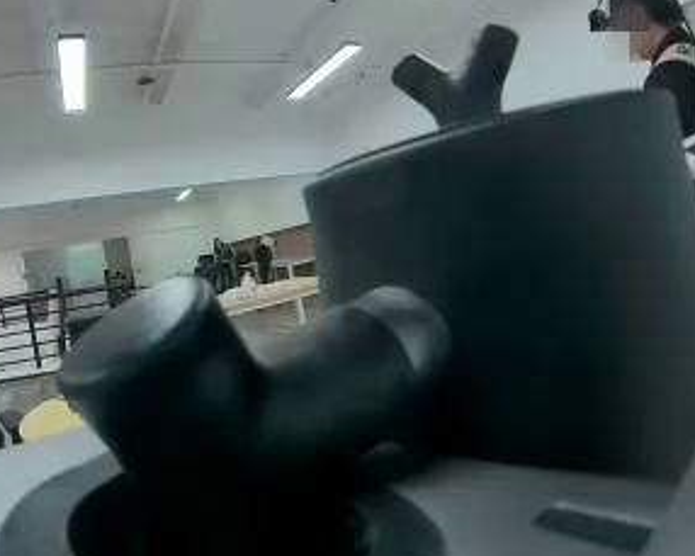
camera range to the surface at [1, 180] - 292.3 cm
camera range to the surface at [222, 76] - 415.2 cm
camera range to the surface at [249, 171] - 502.7 cm
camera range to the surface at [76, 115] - 347.0 cm
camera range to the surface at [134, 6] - 245.6 cm
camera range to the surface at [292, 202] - 683.2 cm
